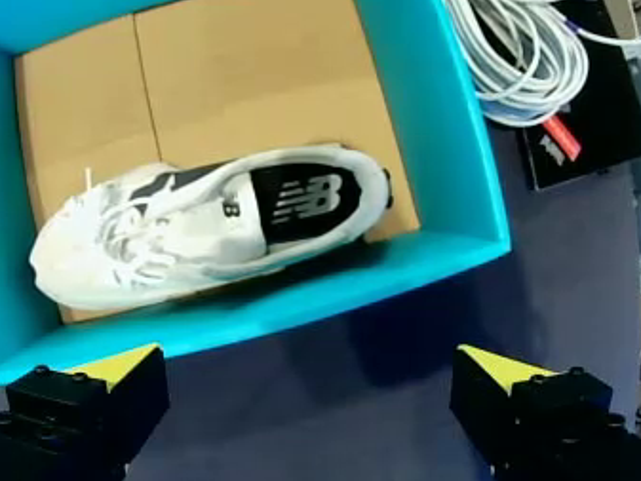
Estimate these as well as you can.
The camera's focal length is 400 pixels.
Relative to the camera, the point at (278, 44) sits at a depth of 332 millimetres.
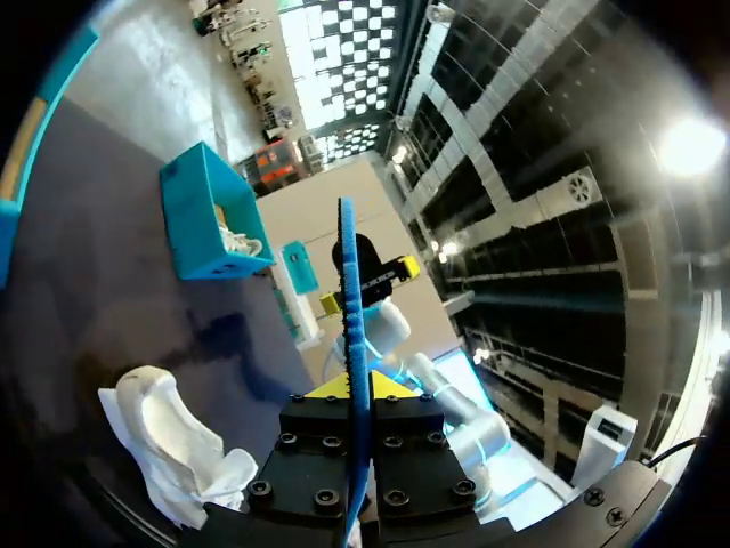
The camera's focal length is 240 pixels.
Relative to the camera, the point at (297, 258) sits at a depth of 1815 millimetres.
